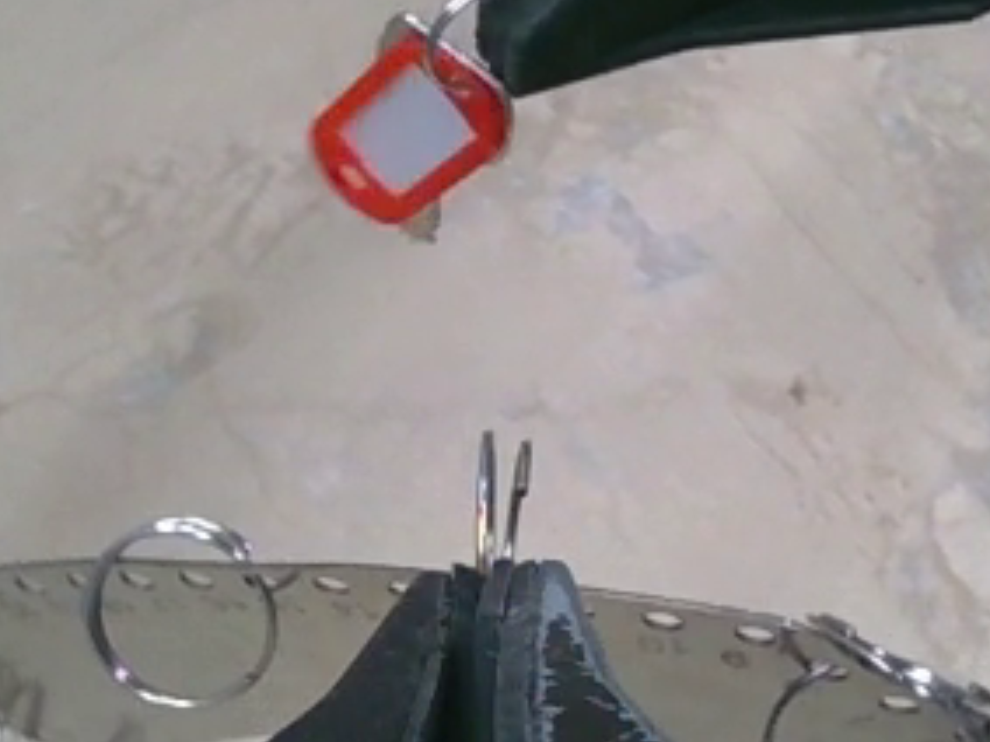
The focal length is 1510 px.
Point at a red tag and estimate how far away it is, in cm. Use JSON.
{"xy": [414, 127], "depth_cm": 21.7}
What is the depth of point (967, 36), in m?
0.591
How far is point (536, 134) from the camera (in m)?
0.532
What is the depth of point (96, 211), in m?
0.490
